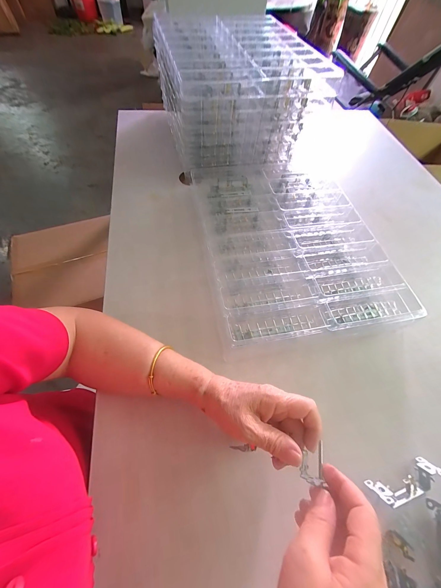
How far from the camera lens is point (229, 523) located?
27.4 centimetres

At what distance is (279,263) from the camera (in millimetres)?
453

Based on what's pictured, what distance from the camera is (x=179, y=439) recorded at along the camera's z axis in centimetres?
31.8

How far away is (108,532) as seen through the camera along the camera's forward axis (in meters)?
0.270

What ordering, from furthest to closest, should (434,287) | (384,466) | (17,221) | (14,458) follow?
(17,221) > (434,287) > (384,466) > (14,458)

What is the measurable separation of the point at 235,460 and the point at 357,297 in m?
0.329

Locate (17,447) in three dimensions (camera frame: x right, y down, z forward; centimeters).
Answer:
(-16.2, 12.2, 18.3)

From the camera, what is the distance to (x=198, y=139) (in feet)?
1.705

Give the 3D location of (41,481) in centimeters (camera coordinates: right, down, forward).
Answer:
(-14.6, 15.2, 18.7)

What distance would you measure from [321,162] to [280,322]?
501mm

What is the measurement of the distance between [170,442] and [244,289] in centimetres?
25.6

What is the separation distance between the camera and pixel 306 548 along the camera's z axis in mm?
180

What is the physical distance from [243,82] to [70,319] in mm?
567

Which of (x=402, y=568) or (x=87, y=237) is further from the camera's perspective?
(x=87, y=237)

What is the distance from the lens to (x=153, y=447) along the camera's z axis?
0.312 m

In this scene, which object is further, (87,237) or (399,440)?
(87,237)

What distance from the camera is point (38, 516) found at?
0.177 meters

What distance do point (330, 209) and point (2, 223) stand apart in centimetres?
197.8

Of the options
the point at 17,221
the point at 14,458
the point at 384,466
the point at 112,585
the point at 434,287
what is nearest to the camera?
the point at 14,458

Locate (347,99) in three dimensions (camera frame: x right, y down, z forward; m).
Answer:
(1.095, -1.678, 1.992)

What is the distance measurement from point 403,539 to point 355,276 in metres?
0.368

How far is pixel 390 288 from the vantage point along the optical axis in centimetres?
40.6

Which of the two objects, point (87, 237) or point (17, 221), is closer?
point (87, 237)
